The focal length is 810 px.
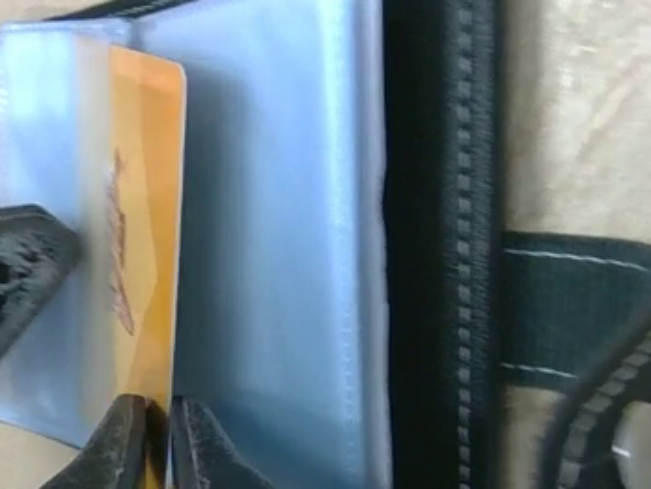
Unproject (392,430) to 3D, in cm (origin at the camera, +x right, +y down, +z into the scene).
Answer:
(0.9, 2.8, 12.2)

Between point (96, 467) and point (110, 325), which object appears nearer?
point (96, 467)

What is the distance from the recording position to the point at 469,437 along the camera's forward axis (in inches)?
4.58

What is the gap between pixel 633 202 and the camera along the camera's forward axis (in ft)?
0.349

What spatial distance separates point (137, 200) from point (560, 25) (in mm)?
69

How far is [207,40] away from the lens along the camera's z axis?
0.419ft

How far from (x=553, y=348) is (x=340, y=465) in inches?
1.30

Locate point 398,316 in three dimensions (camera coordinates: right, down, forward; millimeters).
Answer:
(10, 10, 119)

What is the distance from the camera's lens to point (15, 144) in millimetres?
173

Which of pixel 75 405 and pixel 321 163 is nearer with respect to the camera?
pixel 321 163

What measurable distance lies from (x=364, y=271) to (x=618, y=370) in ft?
0.125

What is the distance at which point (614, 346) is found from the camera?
3.39 inches

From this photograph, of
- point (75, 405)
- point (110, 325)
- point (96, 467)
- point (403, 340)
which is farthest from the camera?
point (75, 405)

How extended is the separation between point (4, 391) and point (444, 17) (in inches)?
5.99

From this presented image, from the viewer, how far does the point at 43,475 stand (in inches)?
8.67

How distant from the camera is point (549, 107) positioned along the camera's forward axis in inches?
4.36

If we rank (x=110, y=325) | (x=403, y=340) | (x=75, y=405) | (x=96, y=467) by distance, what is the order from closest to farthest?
(x=96, y=467) < (x=403, y=340) < (x=110, y=325) < (x=75, y=405)

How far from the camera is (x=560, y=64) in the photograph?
0.358ft

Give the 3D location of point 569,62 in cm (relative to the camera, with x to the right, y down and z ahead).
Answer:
(2.9, -2.2, 10.9)

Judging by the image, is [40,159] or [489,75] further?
[40,159]

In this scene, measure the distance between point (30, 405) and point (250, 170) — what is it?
0.357 feet

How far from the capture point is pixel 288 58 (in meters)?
0.116
